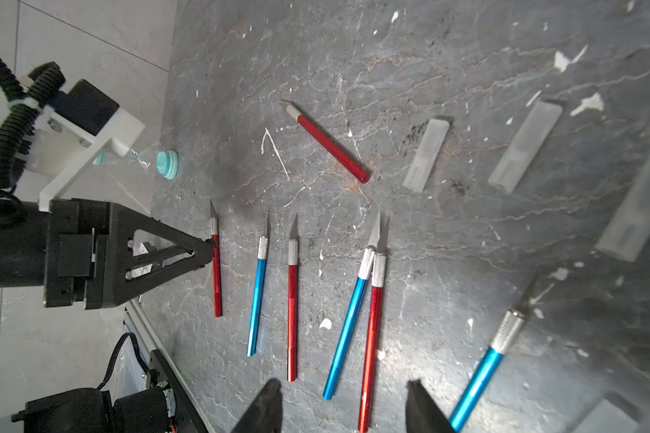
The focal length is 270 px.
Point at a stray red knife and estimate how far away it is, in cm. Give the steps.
Position in the image: (213, 212)
Opposite edges: (213, 206), (218, 316)
Size in pixels = √((218 − 213)² + (316 − 206)²) = 110 px
Real size ≈ 12.8 cm
Distance from the camera = focal length × real size ÷ size in pixels = 270 × 12.8 ÷ 110 = 31.4 cm
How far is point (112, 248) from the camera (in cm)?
17.7
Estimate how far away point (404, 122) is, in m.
0.180
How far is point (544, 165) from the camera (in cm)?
13.1
